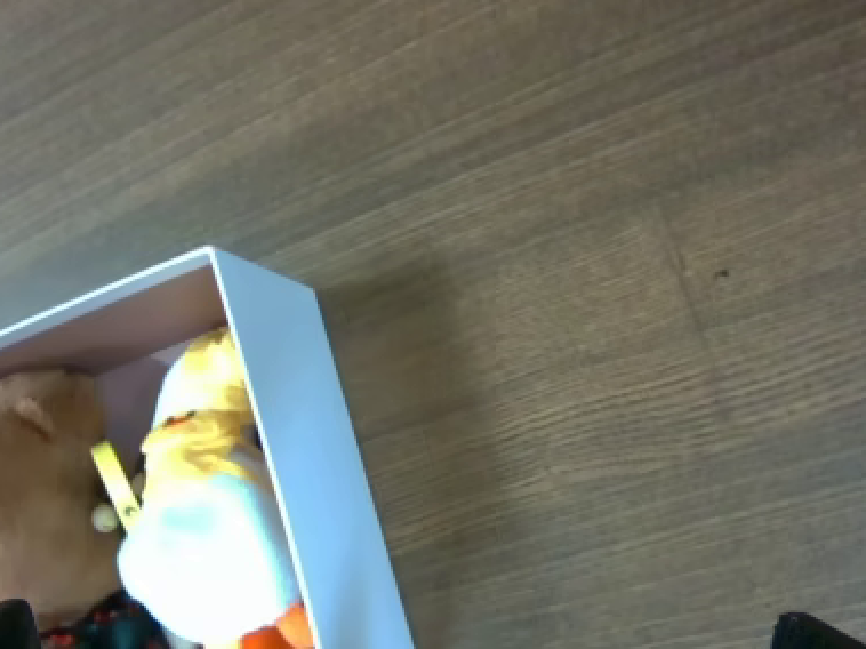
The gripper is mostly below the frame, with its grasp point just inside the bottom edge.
Prompt: Tell me the sideways offset of the brown plush at (7, 492) relative to the end effector. Give it in centimetres.
Response: Left 15.9 cm.

Prompt: How far does the hand need to go straight ahead to be even with the brown plush at (7, 492) (centimetres)?
Response: ~16.6 cm.

